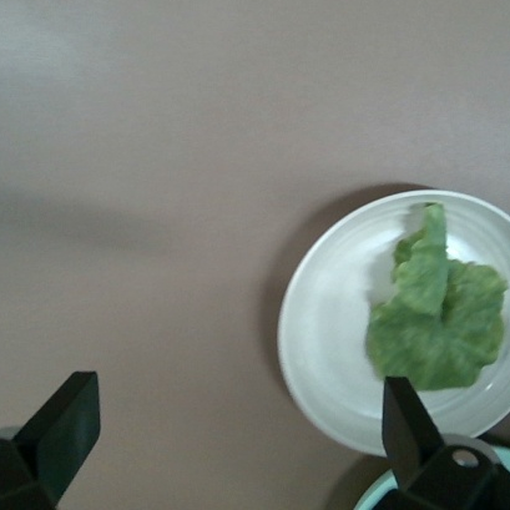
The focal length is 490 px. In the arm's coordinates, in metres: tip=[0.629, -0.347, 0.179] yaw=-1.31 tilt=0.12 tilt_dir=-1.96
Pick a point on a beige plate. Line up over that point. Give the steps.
Beige plate: pixel (331, 323)
Where the gripper would land: (234, 263)
Gap right in the image: about 0.068 m
Gap up in the image: about -0.046 m
Image right, in the arm's axes = (cos(yaw), sin(yaw)) = (cos(-1.31), sin(-1.31)) = (0.258, -0.966)
Image up, in the arm's axes = (-sin(yaw), cos(yaw)) = (0.966, 0.258)
Move = gap right * image right + gap up * image up = 0.068 * (0.258, -0.966) + (-0.046) * (0.966, 0.258) = (-0.027, -0.078) m
New position = tip + move = (0.629, -0.347) + (-0.027, -0.078) = (0.602, -0.425) m
Length of the move = sqrt((-0.027)^2 + (-0.078)^2) = 0.083 m
Already lined up (within 0.02 m)? 0.083 >= 0.02, so no
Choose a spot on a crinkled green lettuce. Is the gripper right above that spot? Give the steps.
Crinkled green lettuce: pixel (435, 318)
Where the gripper would land: (234, 263)
Gap right in the image: about 0.142 m
Gap up in the image: about -0.042 m
Image right, in the arm's axes = (cos(yaw), sin(yaw)) = (cos(-1.31), sin(-1.31)) = (0.258, -0.966)
Image up, in the arm's axes = (-sin(yaw), cos(yaw)) = (0.966, 0.258)
Move = gap right * image right + gap up * image up = 0.142 * (0.258, -0.966) + (-0.042) * (0.966, 0.258) = (-0.004, -0.148) m
New position = tip + move = (0.629, -0.347) + (-0.004, -0.148) = (0.625, -0.495) m
Length of the move = sqrt((-0.004)^2 + (-0.148)^2) = 0.148 m
Lined up (within 0.02 m)? 0.148 >= 0.02, so no
